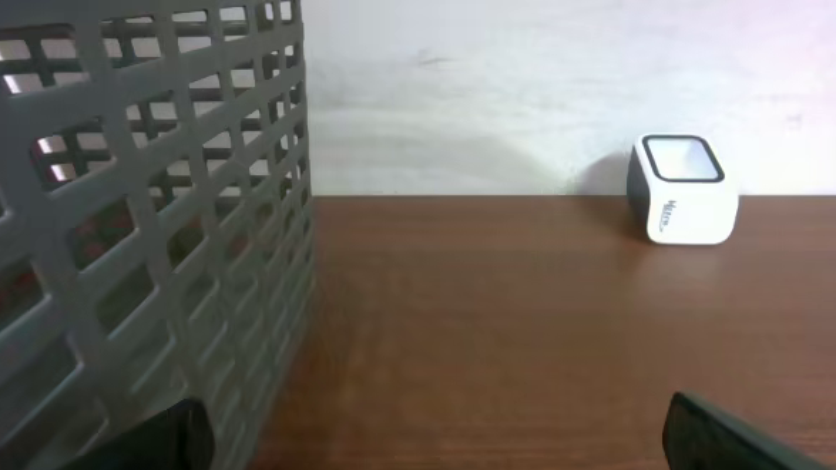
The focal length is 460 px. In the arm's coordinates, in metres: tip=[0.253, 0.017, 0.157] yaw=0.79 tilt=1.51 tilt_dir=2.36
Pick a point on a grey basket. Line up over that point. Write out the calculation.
Grey basket: at (150, 247)
Spot straight below the gripper: below the image
Offset right in the image ≈ -0.094 m
Offset up in the image ≈ 0.067 m
Image right, in the arm's axes = (cos(yaw), sin(yaw)) = (cos(0.79), sin(0.79)) = (0.704, 0.710)
Image up, in the arm's axes = (-sin(yaw), cos(yaw)) = (-0.710, 0.704)
Move = offset right × image right + offset up × image up = -0.094 × (0.704, 0.710) + 0.067 × (-0.710, 0.704) = (-0.114, -0.020) m
Goal = tip + move = (0.253, 0.017) + (-0.114, -0.020) = (0.139, -0.003) m
Distance to move = √((-0.114)² + (-0.020)²) = 0.116 m
Lined up to begin with (within 0.02 m)? 0.116 ≥ 0.02, so no
